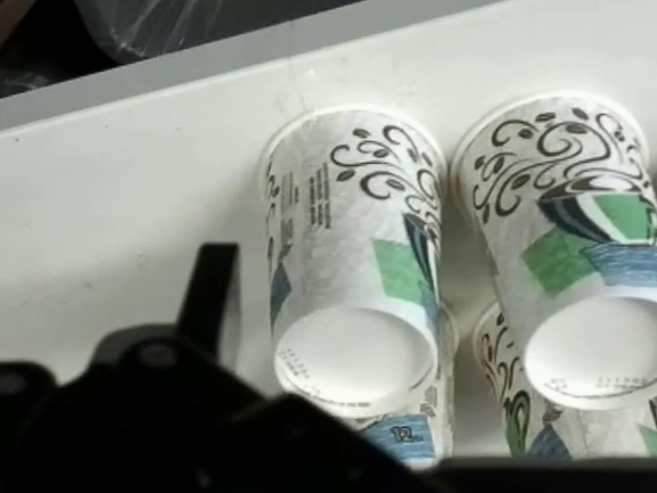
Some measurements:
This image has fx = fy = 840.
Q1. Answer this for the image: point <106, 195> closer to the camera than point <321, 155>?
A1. No.

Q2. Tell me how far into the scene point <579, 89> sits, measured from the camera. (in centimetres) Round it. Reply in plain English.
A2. 36 centimetres or so.

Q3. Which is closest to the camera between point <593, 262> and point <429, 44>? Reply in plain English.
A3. Point <593, 262> sits closer.

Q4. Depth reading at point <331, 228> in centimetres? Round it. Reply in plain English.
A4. About 31 centimetres.

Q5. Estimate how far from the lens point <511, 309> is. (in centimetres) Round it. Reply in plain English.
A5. I'd estimate 31 centimetres.

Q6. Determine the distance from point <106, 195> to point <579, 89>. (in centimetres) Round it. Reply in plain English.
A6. Somewhere around 22 centimetres.

